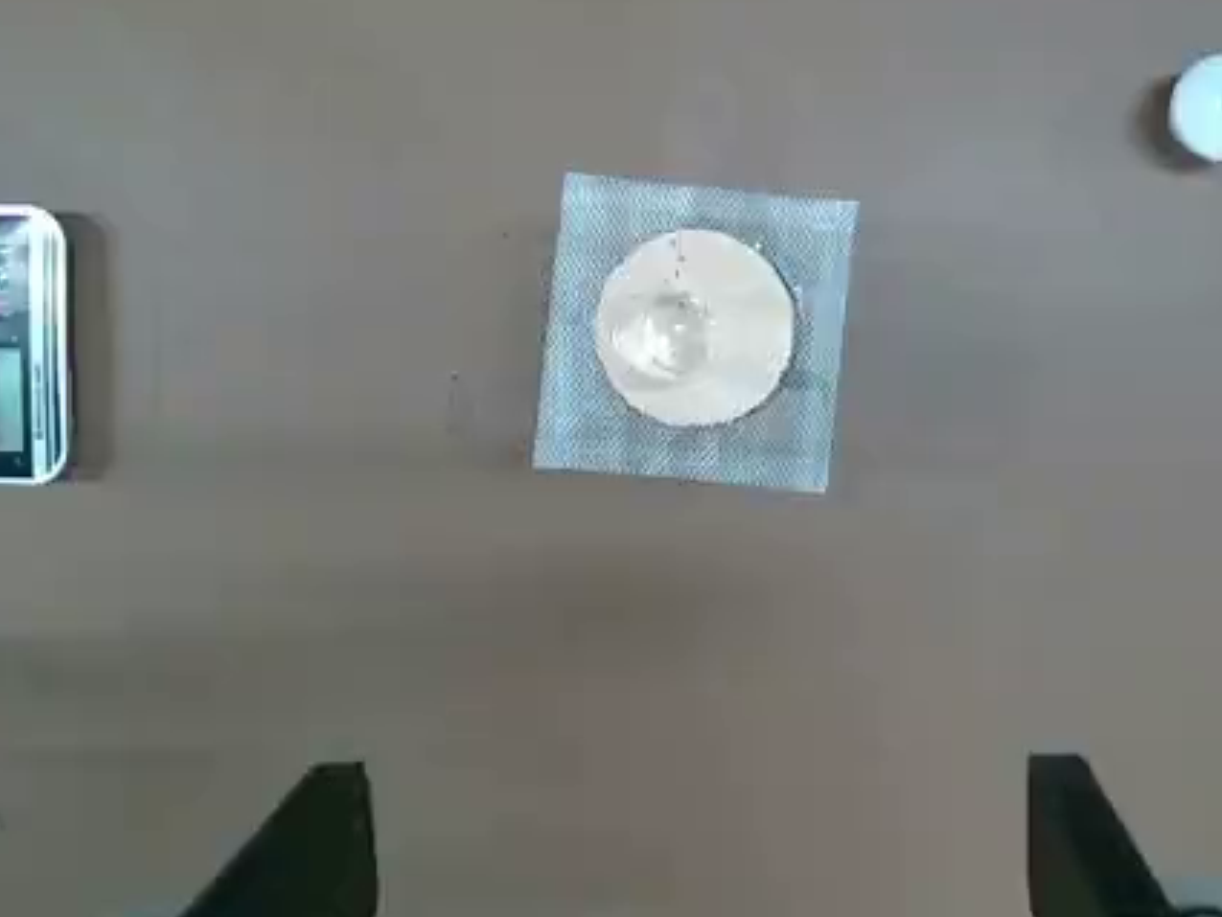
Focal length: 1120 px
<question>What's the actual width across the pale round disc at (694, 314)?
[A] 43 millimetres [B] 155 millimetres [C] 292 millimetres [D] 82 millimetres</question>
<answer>D</answer>
